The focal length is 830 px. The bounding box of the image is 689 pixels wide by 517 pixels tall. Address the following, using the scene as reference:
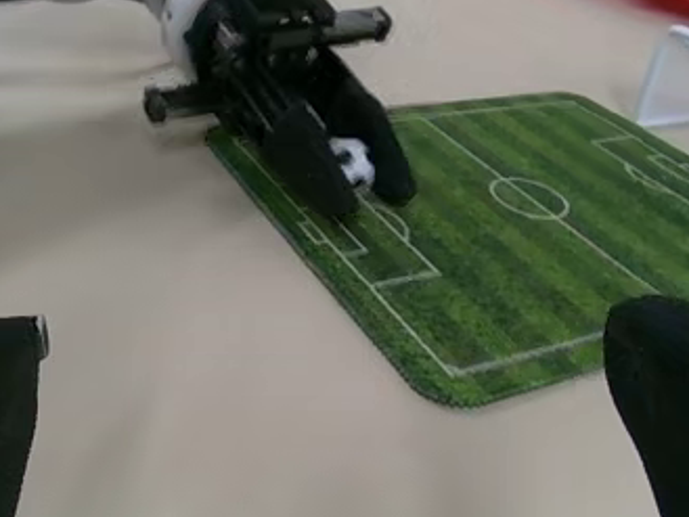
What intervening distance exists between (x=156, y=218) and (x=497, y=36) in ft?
1.099

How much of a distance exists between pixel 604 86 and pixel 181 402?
37.1 centimetres

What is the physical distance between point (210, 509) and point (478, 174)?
0.222 meters

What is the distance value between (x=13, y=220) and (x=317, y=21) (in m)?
0.143

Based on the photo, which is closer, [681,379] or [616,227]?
[681,379]

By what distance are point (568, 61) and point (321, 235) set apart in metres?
0.295

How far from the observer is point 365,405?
23.9 centimetres

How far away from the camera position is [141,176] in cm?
33.4

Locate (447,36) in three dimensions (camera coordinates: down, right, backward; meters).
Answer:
(-0.145, 0.066, -0.548)

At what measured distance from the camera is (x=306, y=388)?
241 millimetres

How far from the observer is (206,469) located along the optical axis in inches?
8.23

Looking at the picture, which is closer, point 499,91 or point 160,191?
point 160,191

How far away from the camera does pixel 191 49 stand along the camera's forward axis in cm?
34.3

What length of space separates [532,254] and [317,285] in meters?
0.089

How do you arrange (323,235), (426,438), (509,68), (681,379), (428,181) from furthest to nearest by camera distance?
(509,68), (428,181), (323,235), (426,438), (681,379)

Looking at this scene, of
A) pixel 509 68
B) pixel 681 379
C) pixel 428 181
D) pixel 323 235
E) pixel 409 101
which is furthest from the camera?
pixel 509 68

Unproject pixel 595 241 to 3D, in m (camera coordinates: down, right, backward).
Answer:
(-0.007, 0.100, -0.338)

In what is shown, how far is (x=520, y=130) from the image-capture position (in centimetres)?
42.6

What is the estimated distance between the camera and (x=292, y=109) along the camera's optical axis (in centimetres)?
31.9

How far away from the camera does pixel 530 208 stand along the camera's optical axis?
35.4cm

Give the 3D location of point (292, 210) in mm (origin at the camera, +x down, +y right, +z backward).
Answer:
(-19, -21, -324)

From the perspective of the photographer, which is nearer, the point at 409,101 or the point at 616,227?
the point at 616,227

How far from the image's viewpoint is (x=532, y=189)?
0.370 metres
